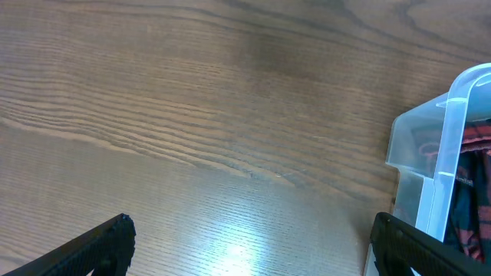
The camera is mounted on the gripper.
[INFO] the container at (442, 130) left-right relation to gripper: right
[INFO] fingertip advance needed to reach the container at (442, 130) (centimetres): 10.6
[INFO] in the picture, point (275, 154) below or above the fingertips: above
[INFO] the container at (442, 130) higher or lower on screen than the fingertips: higher
